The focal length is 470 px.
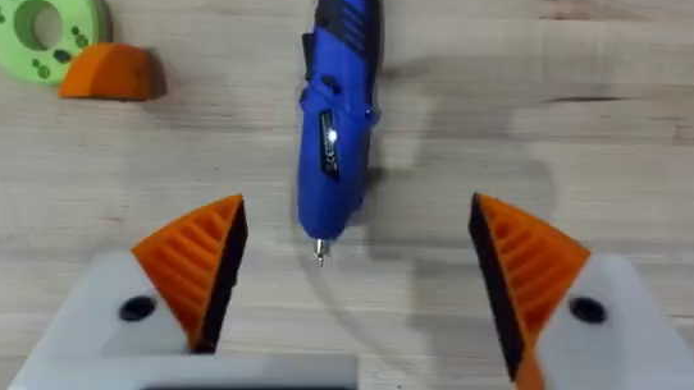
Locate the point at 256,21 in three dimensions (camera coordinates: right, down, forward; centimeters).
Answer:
(-6.9, -13.4, 35.8)

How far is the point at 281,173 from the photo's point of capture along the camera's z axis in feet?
1.240

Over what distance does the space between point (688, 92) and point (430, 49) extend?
0.646 ft

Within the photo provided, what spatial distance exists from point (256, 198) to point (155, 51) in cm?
14.0

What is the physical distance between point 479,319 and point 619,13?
0.260 m

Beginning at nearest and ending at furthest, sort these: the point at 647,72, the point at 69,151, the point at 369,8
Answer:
the point at 369,8
the point at 647,72
the point at 69,151

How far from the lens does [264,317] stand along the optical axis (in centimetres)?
40.1

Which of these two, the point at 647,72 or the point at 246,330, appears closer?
the point at 647,72

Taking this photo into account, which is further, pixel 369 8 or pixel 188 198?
pixel 188 198

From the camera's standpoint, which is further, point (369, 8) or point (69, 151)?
point (69, 151)

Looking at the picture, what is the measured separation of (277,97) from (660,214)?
315 millimetres

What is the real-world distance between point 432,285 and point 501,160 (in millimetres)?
116

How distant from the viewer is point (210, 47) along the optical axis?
0.363m

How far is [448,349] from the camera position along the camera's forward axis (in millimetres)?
397

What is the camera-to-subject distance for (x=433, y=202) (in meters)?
0.375

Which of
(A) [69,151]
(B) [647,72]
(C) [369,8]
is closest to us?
(C) [369,8]

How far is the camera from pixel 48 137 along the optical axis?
383mm

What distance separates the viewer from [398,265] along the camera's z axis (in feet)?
1.267

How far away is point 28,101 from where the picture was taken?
37.8 centimetres

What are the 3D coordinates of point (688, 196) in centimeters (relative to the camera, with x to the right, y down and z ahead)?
(26.6, 0.1, 36.4)

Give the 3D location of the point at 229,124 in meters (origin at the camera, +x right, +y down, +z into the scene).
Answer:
(-0.093, -0.056, 0.373)

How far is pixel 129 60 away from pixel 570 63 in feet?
1.064

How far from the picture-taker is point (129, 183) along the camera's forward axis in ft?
1.267
